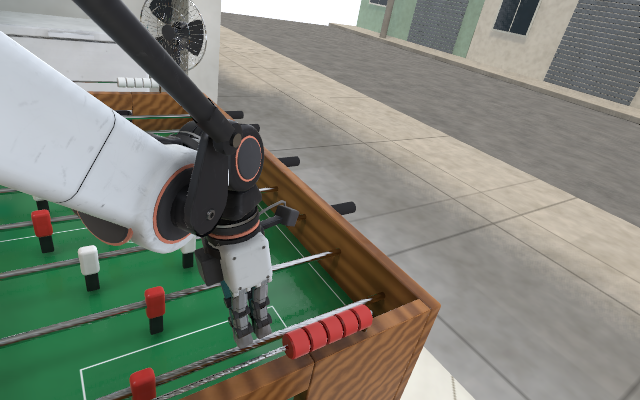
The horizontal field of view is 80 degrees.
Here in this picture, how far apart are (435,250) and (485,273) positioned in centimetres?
32.2

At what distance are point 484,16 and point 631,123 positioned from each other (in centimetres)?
639.4

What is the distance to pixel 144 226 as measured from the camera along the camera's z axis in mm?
279

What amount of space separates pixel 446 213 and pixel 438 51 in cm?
1304.3

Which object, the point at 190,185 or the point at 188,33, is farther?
the point at 188,33

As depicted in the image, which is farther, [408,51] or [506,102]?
[408,51]

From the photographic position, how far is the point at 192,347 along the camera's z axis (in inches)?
26.49

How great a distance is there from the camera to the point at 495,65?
507.97 inches

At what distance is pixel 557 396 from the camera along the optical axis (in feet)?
5.396

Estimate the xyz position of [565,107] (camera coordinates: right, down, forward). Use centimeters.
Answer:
(578.7, -218.1, 902.4)

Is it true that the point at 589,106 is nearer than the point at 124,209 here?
No

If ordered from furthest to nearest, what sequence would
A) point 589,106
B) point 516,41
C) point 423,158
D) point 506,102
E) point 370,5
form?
1. point 370,5
2. point 516,41
3. point 589,106
4. point 506,102
5. point 423,158

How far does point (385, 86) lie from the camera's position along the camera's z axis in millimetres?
7550

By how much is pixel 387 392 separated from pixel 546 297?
193.2 centimetres

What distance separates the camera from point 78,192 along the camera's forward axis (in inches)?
8.78

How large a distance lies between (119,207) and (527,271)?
2670 mm

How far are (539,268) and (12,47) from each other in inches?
112.47

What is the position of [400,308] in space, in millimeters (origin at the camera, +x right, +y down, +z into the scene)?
(136, 183, 645)

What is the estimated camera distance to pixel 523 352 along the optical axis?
1.833 m

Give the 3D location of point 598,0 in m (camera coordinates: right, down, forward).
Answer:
(7.497, -5.370, 10.304)

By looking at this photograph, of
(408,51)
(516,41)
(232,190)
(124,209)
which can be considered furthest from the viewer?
(408,51)

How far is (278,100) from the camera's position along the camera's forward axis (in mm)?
4886

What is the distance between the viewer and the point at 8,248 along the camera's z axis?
80.4cm
